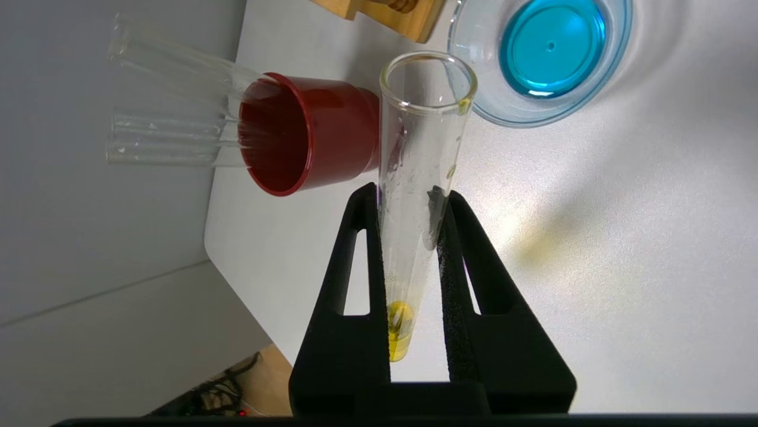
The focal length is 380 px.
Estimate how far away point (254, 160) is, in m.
0.286
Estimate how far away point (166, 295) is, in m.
0.581
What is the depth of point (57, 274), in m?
0.432
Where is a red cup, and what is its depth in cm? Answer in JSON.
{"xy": [309, 117], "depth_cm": 23.4}
